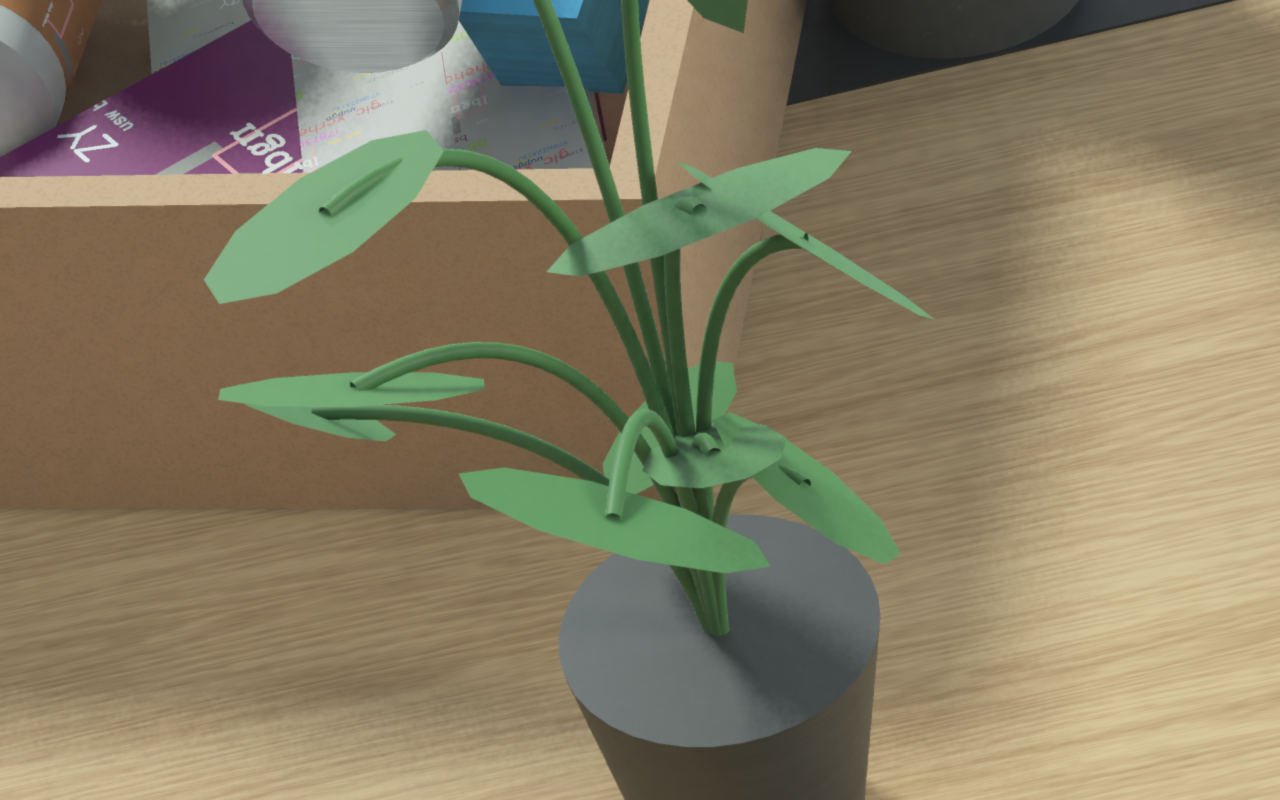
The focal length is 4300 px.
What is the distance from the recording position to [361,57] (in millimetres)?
1308

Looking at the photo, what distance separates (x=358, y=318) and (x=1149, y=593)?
9.44 inches

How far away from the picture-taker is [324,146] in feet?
4.45

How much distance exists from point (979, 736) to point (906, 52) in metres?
0.31

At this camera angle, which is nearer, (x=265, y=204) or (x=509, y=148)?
(x=265, y=204)

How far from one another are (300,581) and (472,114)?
0.538ft

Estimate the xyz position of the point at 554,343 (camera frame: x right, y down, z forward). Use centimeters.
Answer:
(-2.5, -1.6, 123.5)

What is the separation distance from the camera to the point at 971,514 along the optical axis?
4.121 feet

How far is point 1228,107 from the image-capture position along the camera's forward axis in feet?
4.52

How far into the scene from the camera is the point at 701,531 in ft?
3.18

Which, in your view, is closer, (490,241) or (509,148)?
(490,241)

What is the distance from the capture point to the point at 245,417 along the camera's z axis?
127.4cm

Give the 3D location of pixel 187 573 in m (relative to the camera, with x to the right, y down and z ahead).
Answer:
(-0.135, 0.052, 1.285)

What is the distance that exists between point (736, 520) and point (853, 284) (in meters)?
0.20

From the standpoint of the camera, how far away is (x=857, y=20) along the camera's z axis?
1424 mm

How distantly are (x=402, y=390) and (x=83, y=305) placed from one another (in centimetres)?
26.6

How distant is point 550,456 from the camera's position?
1.09 meters

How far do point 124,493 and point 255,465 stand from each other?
0.04 m

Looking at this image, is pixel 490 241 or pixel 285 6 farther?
pixel 285 6

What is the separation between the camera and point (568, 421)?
4.119 feet

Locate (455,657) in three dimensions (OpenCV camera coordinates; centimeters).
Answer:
(-5.3, 7.4, 124.3)
